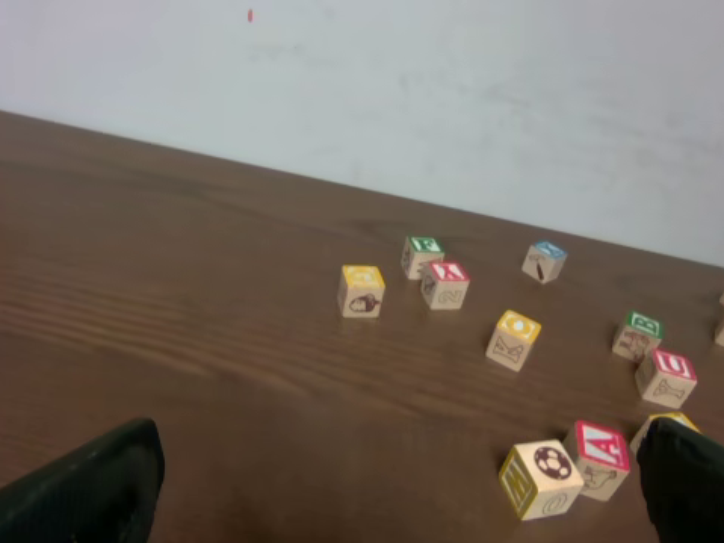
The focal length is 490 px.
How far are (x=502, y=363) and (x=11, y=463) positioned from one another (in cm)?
30.6

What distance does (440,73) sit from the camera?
532mm

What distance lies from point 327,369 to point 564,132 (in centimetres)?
40.1

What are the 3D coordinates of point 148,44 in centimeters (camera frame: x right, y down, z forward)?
(-23.3, -25.0, 55.5)

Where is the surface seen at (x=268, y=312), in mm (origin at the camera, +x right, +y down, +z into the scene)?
(-71, 31, 381)

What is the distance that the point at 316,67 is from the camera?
54.5cm

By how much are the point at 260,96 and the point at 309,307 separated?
297 millimetres

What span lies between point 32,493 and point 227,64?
56.2cm

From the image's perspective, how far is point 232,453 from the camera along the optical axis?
0.274m

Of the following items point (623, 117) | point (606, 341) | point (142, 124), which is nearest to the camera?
point (606, 341)

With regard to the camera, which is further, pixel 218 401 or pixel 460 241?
pixel 460 241

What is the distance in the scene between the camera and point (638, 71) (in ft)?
1.658

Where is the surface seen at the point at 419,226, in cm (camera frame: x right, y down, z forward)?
(6.5, -5.1, 55.1)

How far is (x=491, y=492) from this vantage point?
0.277 metres

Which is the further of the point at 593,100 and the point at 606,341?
the point at 593,100

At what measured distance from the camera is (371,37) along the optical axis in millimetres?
522

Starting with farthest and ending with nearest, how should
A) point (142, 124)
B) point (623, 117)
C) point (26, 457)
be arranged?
point (142, 124), point (623, 117), point (26, 457)

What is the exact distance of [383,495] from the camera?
0.266 meters

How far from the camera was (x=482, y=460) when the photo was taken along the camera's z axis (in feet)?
0.967

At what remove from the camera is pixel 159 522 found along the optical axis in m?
0.238

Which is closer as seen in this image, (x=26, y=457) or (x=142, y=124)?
(x=26, y=457)

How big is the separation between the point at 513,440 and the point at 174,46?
527 mm

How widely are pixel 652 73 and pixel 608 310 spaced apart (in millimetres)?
265
